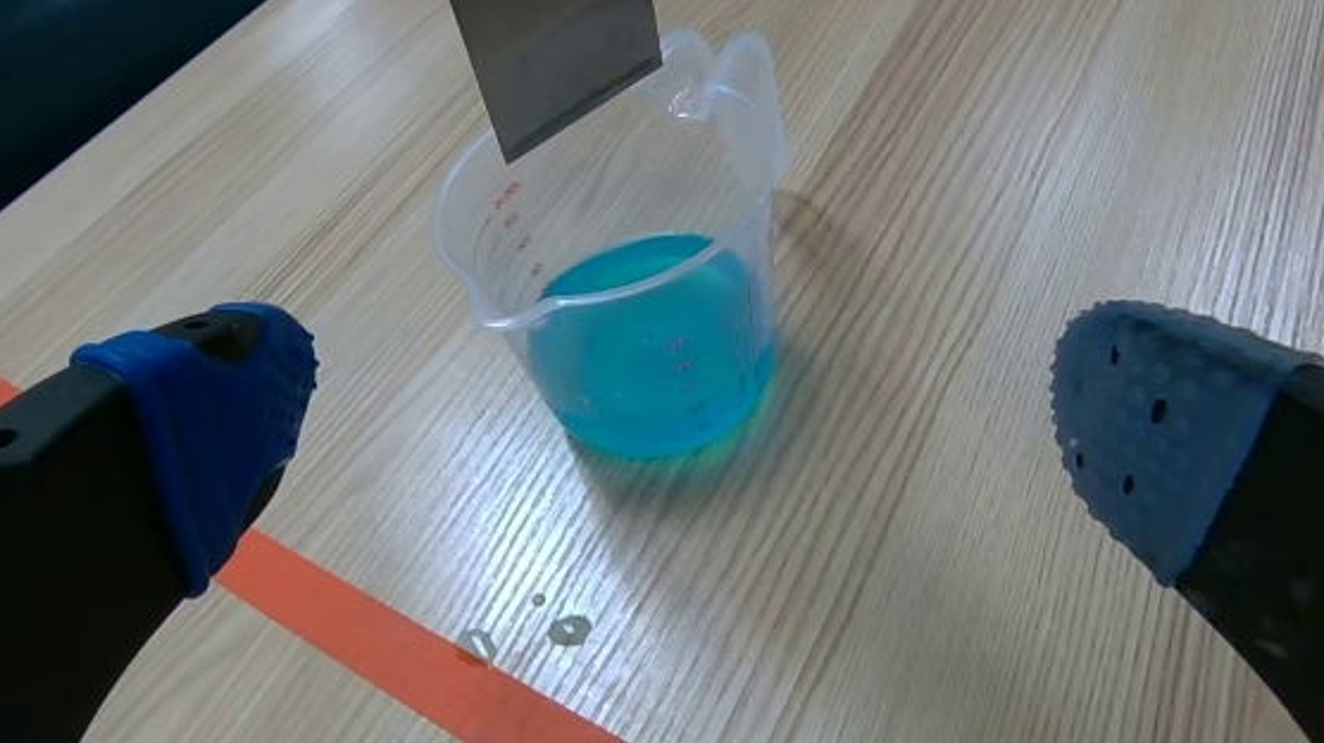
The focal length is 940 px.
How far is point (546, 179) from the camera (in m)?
0.295
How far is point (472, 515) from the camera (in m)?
0.293
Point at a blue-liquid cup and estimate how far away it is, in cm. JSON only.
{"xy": [615, 251], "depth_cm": 32.2}
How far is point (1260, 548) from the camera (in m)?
0.080
